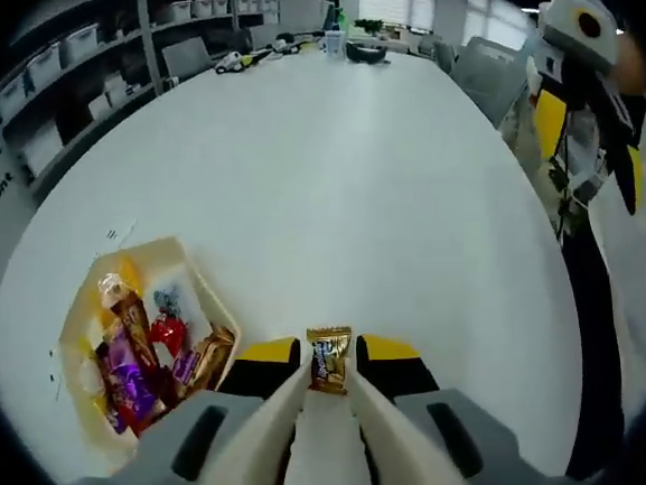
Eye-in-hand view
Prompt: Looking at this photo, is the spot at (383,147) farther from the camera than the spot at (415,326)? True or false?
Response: True

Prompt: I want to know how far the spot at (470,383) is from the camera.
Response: 13.3 cm

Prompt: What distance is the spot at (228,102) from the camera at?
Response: 46.6 cm

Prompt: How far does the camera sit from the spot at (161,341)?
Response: 12.6 cm

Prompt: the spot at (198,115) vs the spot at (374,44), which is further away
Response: The spot at (374,44)

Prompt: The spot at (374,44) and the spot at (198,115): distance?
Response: 271.4 cm

